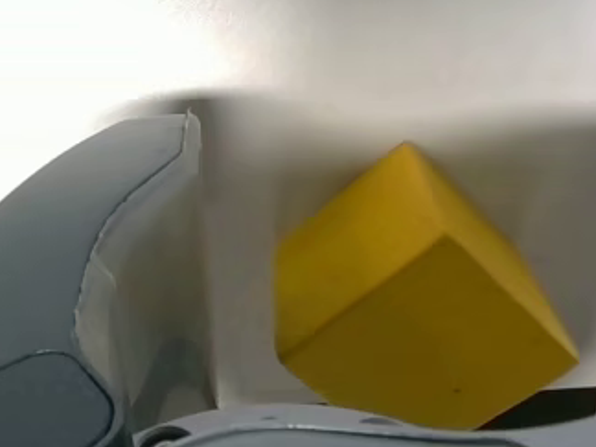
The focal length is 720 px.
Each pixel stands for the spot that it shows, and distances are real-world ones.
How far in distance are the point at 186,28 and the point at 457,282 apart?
0.07 metres

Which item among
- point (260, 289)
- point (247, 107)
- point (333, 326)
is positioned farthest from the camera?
point (260, 289)

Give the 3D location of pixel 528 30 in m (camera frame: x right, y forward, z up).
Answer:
(0.045, 0.147, 0.038)

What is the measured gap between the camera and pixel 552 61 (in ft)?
0.50

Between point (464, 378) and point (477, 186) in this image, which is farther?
point (477, 186)

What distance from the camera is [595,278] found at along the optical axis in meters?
0.18

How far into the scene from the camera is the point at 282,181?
16.2 centimetres

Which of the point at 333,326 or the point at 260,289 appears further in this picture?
the point at 260,289

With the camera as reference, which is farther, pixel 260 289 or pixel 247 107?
pixel 260 289

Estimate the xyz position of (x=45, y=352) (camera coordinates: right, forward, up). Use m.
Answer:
(-0.026, 0.073, -0.014)

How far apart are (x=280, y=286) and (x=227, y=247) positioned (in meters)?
0.02

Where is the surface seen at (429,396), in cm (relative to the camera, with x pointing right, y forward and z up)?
(2.3, 13.6, -3.1)

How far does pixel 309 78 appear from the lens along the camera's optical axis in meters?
0.15

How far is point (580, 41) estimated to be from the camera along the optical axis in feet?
0.49

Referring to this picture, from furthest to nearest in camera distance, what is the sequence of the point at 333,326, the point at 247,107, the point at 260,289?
the point at 260,289
the point at 247,107
the point at 333,326

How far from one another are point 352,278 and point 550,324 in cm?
3.8

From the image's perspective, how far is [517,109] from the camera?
15.6cm

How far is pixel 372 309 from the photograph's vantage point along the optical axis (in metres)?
0.13

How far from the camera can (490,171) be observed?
16.3cm

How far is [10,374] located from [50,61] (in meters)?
0.09

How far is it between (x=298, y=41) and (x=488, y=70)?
39 millimetres

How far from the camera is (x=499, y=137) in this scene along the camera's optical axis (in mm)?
159

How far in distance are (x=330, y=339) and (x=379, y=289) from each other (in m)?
0.01
